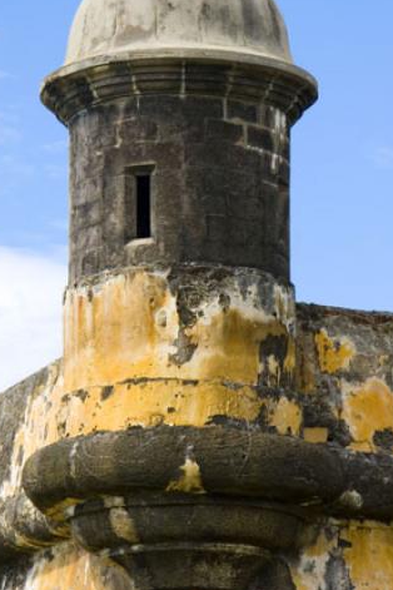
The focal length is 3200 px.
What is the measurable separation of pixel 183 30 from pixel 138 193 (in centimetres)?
62

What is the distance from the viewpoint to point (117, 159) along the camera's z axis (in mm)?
11754

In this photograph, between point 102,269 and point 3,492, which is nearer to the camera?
point 102,269

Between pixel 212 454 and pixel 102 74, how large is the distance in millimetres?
1585

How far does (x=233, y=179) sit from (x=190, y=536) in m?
1.36

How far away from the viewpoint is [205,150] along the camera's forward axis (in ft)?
38.2

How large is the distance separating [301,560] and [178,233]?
128 centimetres

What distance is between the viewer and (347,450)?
11816 mm

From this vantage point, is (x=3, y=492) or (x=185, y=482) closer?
(x=185, y=482)

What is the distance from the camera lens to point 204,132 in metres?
11.7

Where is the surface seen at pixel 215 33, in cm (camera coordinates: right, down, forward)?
(7, -97, 1180)

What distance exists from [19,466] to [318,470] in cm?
257

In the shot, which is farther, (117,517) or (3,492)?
(3,492)

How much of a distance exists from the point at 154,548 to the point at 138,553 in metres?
0.09

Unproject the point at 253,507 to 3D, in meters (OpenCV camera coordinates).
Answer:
(0.20, 0.75, 11.28)

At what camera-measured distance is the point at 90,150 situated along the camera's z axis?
1191cm

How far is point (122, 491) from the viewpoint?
1123 cm

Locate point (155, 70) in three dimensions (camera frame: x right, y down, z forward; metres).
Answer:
(-0.15, -0.82, 11.66)

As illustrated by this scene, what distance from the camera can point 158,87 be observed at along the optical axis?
11.7m

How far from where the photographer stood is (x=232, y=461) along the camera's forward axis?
11.1 metres

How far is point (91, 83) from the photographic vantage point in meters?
11.8
